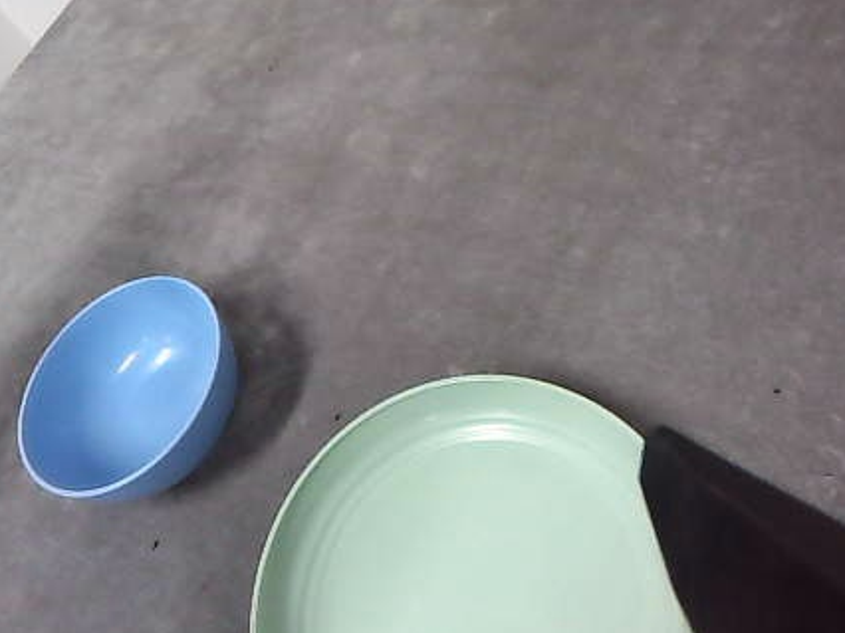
### What left/right and up/down correction puts the plate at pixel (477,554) dead ahead of the jaws, in cm?
Right 7 centimeters, down 20 centimeters.

